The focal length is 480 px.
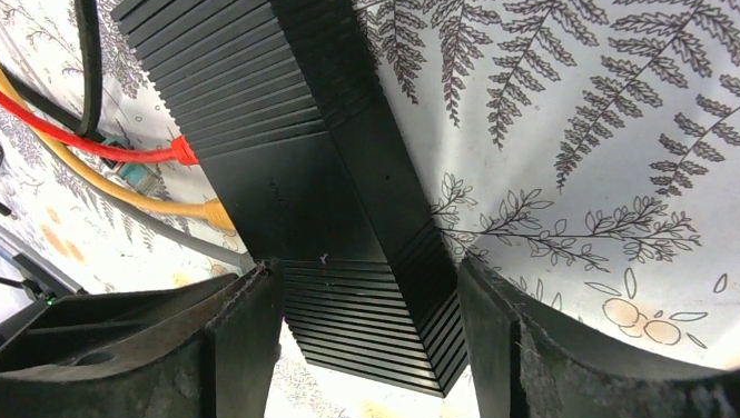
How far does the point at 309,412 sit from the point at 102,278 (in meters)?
0.226

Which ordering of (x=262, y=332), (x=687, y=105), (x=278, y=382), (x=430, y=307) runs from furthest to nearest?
1. (x=278, y=382)
2. (x=430, y=307)
3. (x=262, y=332)
4. (x=687, y=105)

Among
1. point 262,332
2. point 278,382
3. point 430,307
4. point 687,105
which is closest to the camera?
point 687,105

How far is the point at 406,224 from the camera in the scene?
13.7cm

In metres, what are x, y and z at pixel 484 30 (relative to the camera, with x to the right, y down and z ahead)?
(0.026, -0.040, 0.109)

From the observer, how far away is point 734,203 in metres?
0.097

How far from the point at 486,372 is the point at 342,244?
52mm

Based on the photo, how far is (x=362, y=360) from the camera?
166 mm

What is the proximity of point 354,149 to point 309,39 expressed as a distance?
29mm

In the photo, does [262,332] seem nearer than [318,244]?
Yes

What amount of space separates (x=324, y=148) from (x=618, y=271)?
0.081 metres

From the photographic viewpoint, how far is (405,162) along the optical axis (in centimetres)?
13.8

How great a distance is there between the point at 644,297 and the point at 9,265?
714mm

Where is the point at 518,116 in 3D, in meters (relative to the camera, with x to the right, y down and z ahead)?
(0.035, -0.022, 0.115)

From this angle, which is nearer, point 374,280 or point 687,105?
point 687,105

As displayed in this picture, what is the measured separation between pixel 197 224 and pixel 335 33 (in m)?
0.157

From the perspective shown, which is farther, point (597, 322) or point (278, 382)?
point (278, 382)

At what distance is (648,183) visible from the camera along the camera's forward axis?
0.106 m

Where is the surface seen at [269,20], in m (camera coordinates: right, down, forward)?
(-0.023, -0.043, 0.109)

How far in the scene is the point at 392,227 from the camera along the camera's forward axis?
5.24 inches

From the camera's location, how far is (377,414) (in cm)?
24.1

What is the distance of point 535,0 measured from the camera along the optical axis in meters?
0.099

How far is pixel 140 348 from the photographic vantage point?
0.080 m
